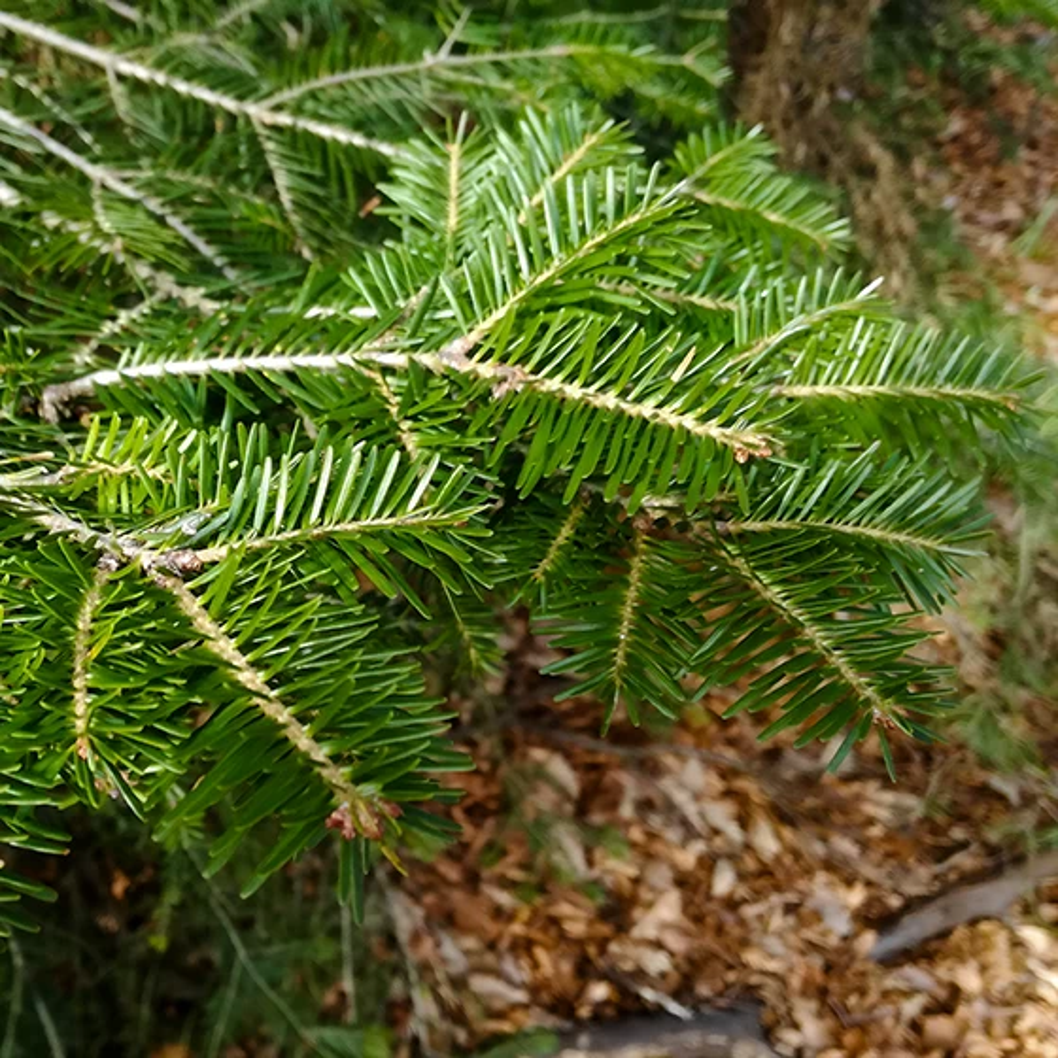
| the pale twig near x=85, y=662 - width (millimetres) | 4 |
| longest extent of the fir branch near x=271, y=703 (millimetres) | 85 |
